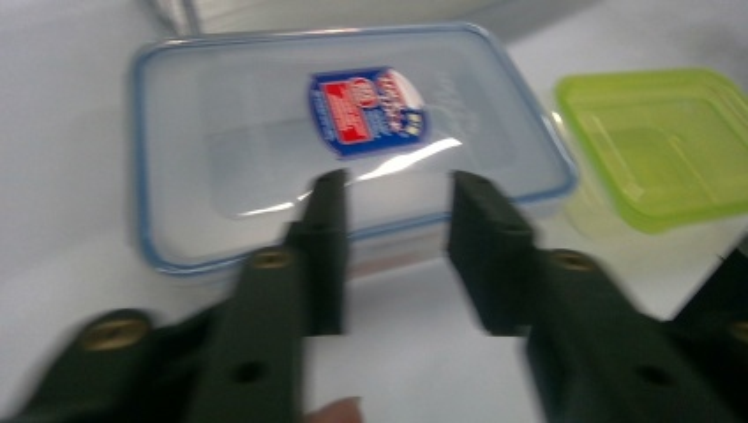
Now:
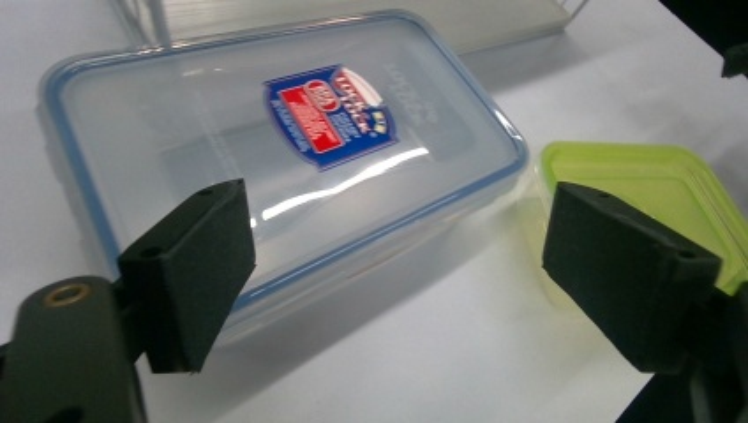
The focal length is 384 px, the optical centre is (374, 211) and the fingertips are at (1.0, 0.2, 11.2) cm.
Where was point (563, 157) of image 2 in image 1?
[578, 91]
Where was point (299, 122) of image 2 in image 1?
[332, 113]
